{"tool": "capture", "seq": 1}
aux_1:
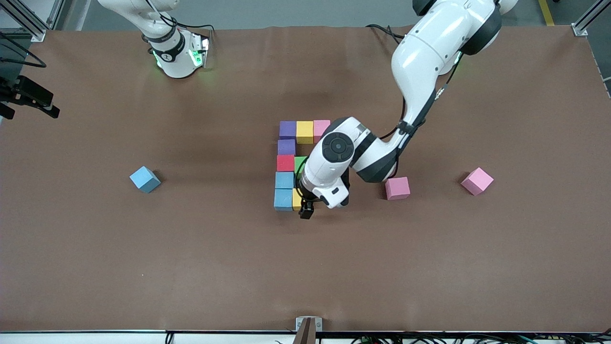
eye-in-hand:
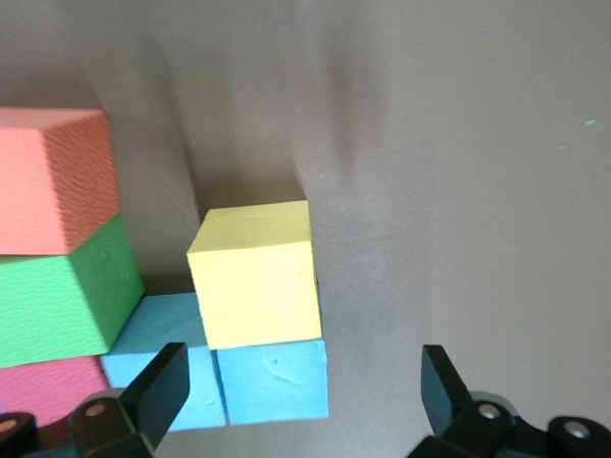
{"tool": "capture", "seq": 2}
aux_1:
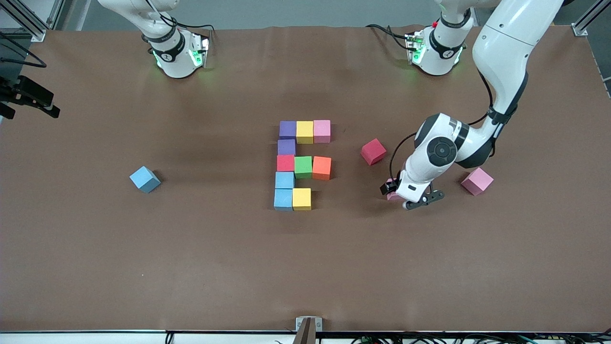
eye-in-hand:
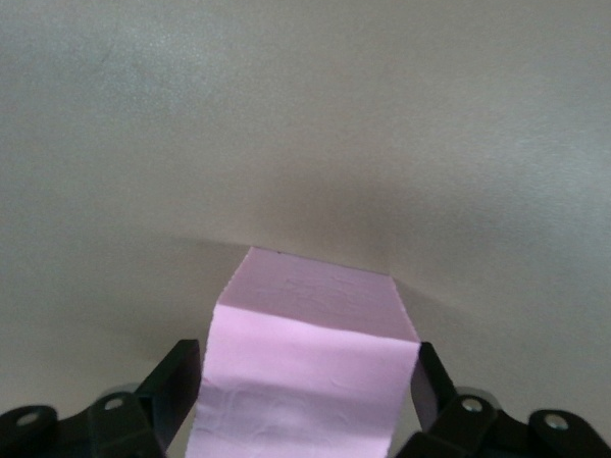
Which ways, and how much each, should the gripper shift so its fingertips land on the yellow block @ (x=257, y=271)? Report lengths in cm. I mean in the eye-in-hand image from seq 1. Go 2.3 cm left, 3.5 cm up and 2.3 cm forward.
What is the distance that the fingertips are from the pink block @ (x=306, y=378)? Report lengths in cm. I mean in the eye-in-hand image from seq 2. 4.9 cm.
